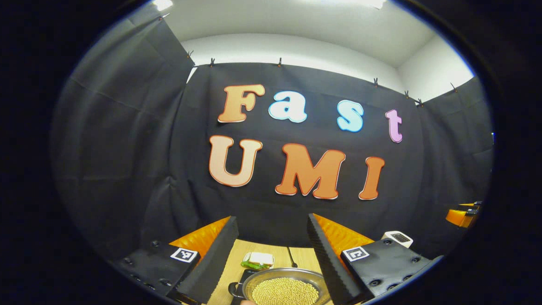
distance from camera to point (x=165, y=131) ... 76.2 cm
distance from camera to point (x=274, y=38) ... 121.6 cm
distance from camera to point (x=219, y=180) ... 81.0 cm
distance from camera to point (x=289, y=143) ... 82.3 cm
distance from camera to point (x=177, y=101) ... 85.2 cm
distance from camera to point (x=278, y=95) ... 90.3 cm
